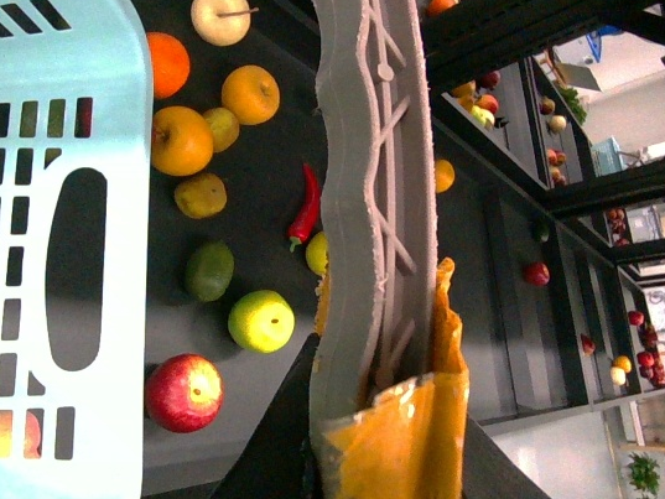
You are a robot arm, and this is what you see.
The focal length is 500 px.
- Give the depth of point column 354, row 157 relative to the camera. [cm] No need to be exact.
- Maybe 7 centimeters.
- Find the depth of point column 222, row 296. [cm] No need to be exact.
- Close to 61 centimeters.
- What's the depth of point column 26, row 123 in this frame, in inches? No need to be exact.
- About 11 inches.
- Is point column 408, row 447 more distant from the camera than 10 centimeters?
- No.
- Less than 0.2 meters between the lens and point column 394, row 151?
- Yes.
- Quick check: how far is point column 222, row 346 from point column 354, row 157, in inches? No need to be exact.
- Just about 22 inches.
